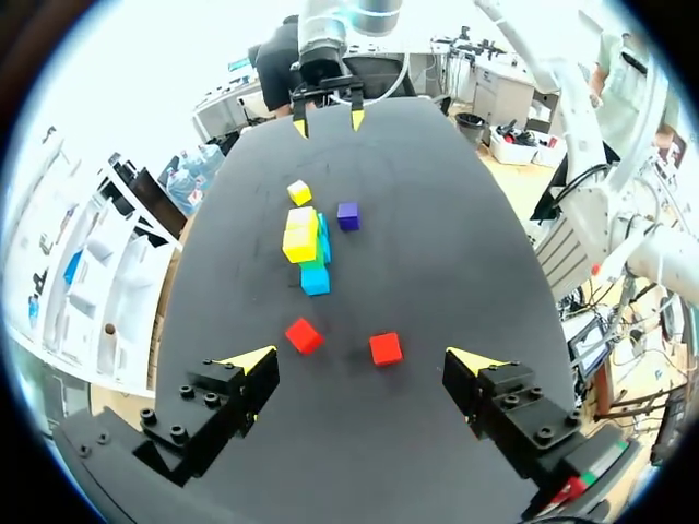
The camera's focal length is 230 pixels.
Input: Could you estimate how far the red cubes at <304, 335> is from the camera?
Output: 25.6 cm
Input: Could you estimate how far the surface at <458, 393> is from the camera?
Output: 8.5 cm
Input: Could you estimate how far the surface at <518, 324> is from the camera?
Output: 25.0 cm
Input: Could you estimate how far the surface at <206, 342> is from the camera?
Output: 29.2 cm
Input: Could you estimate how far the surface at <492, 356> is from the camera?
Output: 23.8 cm
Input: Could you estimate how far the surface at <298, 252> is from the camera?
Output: 25.2 cm
